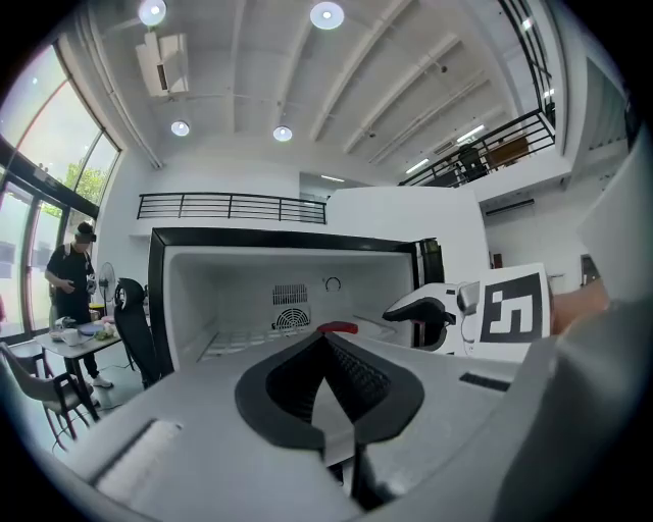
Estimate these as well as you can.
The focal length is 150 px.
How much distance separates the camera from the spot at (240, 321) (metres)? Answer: Approximately 0.32m
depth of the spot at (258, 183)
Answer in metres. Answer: Approximately 4.11m
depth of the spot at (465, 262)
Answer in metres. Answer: Approximately 1.50m
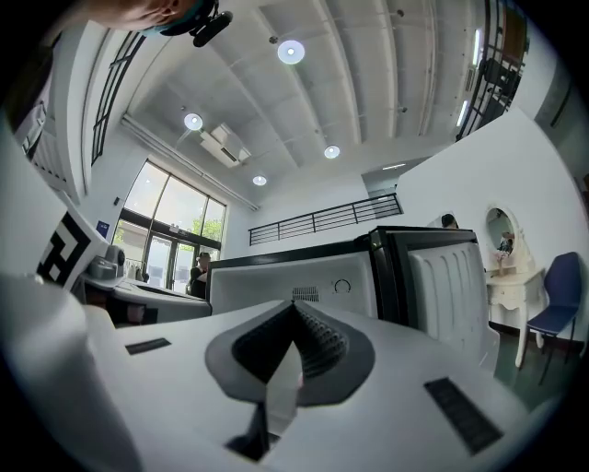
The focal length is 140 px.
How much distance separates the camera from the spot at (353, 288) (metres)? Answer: Approximately 0.36m
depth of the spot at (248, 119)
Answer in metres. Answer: Approximately 3.47m
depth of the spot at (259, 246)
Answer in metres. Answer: Approximately 5.63m
